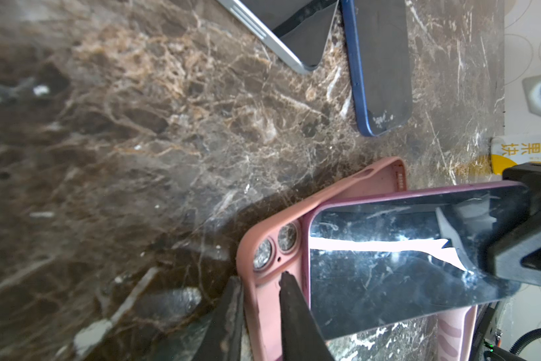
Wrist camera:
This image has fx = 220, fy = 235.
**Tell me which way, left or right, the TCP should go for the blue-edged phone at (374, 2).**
right

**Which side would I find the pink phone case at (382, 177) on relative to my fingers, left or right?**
right

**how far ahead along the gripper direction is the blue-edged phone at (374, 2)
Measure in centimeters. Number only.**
11.2

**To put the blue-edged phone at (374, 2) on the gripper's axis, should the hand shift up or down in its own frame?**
up

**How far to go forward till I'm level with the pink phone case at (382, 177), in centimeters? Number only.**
7.4

